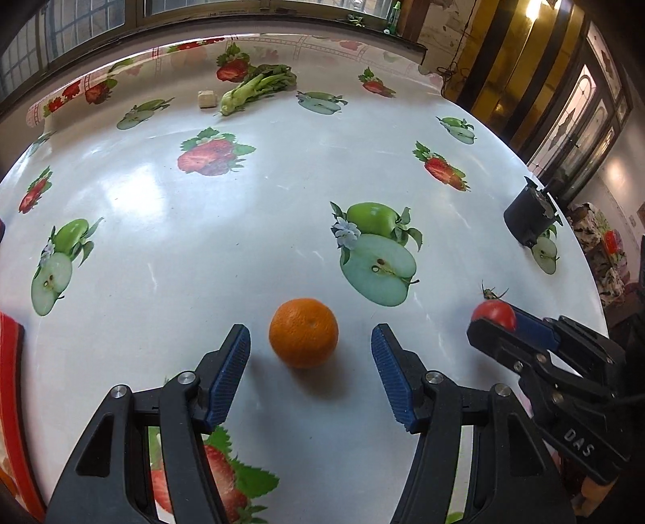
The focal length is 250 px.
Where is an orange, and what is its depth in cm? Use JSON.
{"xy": [303, 333], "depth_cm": 11.0}
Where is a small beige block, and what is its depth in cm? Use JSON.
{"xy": [207, 99], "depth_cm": 25.0}
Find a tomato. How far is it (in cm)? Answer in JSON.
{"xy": [494, 315], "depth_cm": 11.0}
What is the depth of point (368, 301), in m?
0.154
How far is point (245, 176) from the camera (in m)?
0.196
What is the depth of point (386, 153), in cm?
25.2
